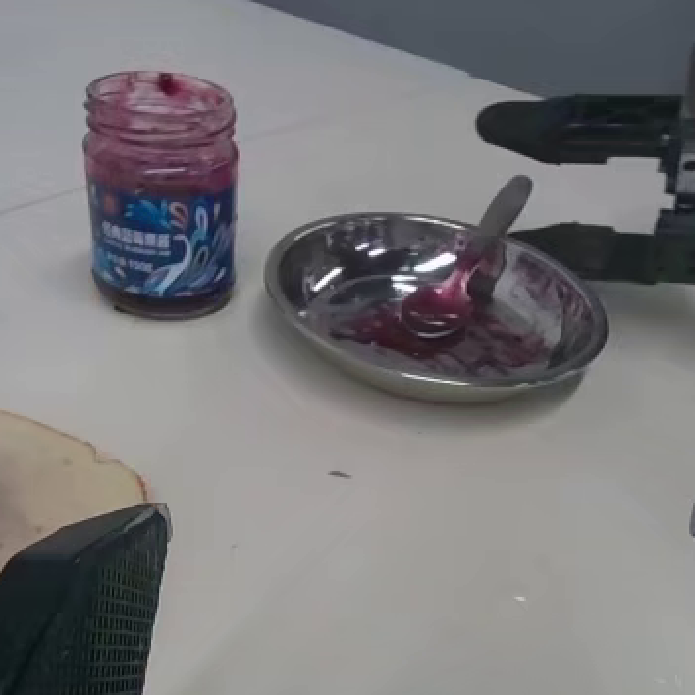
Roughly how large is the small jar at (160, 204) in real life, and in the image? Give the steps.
Real size ~ 9.1 cm
Edge pixels: (160, 73), (160, 317)
Size in the image = 317 - 73 = 244 px
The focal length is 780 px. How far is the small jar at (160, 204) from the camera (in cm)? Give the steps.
Depth = focal length * real size / size in the image = 780 * 9.1 / 244 = 29.1 cm
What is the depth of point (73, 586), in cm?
7.2
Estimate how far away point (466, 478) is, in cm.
27.0
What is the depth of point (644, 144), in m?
0.32
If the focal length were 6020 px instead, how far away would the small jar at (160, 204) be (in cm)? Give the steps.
Depth = focal length * real size / size in the image = 6020 * 9.1 / 244 = 224.5 cm
